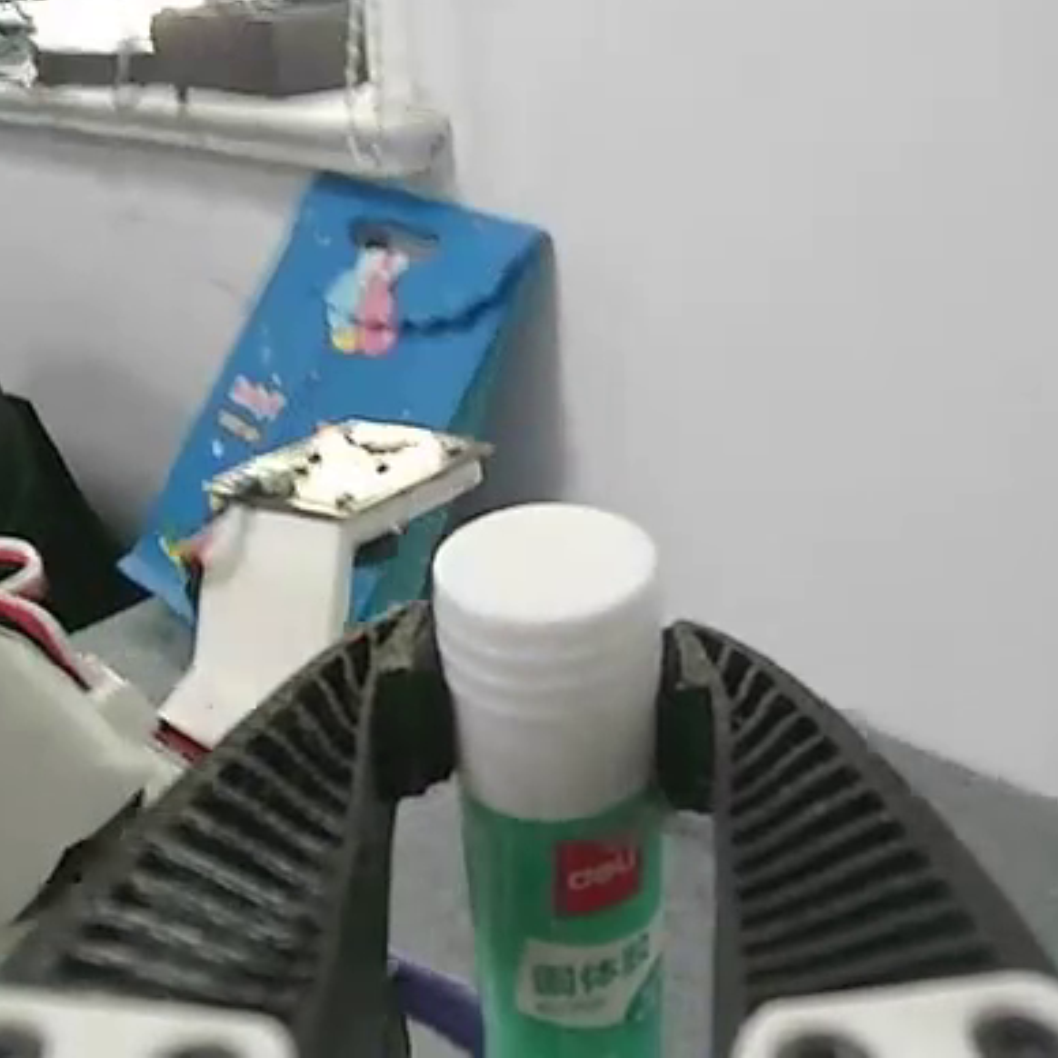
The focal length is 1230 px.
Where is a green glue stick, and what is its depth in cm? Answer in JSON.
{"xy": [543, 677], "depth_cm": 11.1}
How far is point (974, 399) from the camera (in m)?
0.529
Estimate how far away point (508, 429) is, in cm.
73.0
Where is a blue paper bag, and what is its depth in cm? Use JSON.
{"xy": [347, 364], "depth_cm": 69.7}
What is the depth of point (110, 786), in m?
0.167
